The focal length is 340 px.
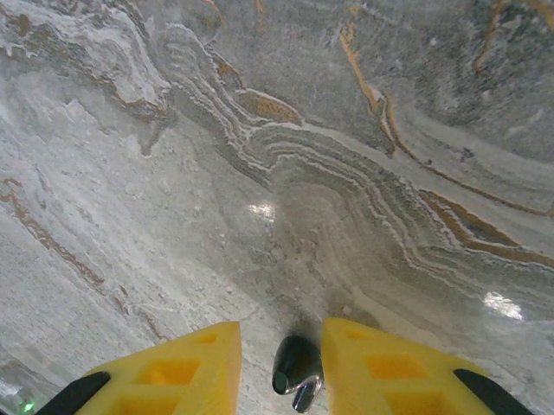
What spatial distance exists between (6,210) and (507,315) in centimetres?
18.1

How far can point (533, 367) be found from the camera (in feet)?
0.253

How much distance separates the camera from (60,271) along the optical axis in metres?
0.145

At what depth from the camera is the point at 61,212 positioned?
0.127 meters

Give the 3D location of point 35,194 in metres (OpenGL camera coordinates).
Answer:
(-0.094, 0.005, -0.129)

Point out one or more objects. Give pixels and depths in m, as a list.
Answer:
- loose earbud [294,371]: 0.096 m
- table [260,130]: 0.081 m

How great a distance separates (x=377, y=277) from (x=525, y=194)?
1.43 inches

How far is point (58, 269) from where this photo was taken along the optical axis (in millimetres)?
144

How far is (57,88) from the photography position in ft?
0.333

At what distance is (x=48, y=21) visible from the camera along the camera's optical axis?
3.64 inches

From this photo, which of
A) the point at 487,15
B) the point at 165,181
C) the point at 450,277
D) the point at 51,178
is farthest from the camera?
the point at 51,178

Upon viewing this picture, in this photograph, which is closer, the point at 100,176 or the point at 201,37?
the point at 201,37

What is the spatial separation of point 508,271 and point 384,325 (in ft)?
0.107

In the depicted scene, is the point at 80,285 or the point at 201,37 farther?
the point at 80,285

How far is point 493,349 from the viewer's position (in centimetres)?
7.9

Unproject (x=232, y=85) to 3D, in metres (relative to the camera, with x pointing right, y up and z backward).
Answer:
(-0.011, 0.029, -0.079)

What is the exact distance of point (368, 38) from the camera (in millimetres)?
64

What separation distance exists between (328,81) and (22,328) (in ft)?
0.701
